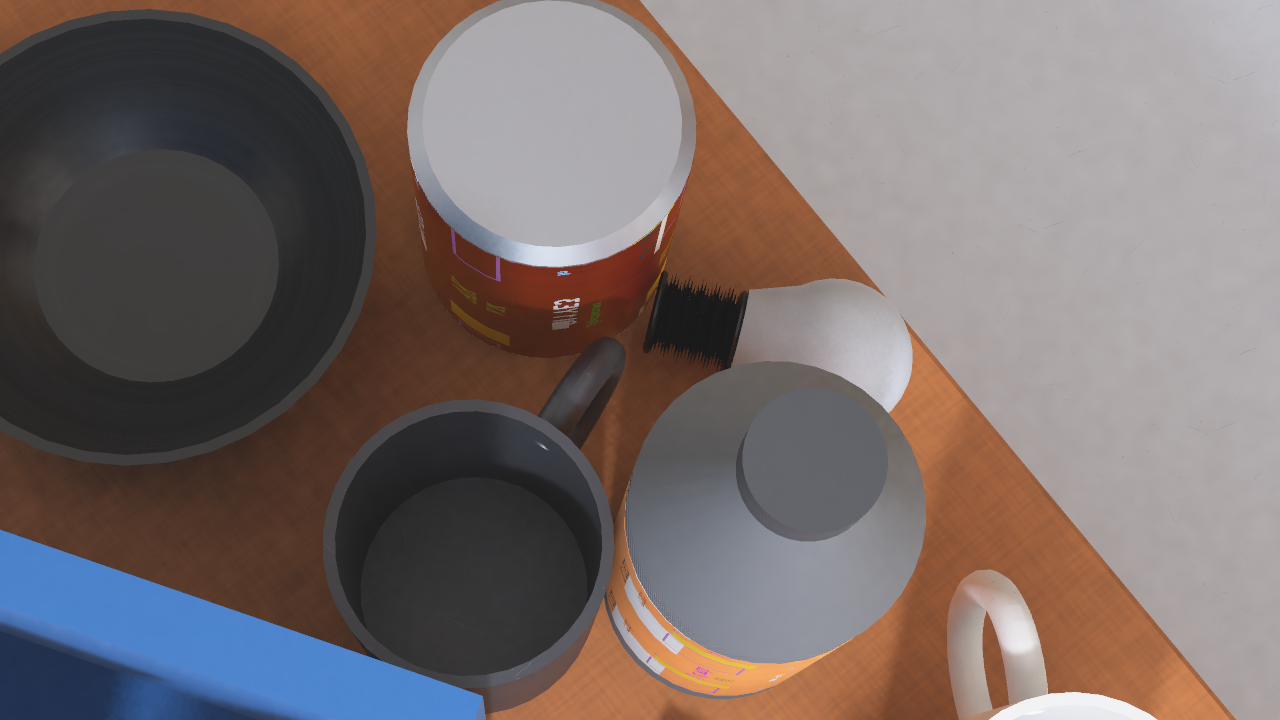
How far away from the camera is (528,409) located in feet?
2.090

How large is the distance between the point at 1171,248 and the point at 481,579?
84.9 centimetres

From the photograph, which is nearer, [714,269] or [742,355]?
[742,355]

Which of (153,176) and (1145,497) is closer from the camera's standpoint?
(153,176)

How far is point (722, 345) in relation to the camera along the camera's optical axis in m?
0.615

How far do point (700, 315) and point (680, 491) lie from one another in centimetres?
14.4

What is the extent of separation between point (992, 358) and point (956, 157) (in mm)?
133

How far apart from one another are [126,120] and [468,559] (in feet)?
0.548

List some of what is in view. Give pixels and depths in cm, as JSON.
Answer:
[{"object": "bulb", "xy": [790, 330], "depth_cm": 60.6}, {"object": "bottle", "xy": [762, 529], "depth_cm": 45.5}]

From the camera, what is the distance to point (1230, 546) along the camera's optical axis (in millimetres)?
1323

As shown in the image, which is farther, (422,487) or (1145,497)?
(1145,497)

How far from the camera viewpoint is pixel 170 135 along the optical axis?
64.2 centimetres

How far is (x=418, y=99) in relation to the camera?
54.3cm

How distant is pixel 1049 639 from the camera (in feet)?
2.071

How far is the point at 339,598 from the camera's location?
0.521 metres

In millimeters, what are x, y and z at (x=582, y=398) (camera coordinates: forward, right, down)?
(550, -15, 10)

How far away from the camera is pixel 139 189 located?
2.102 feet

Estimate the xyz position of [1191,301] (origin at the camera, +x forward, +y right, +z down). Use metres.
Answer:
(1.358, 0.351, -0.037)
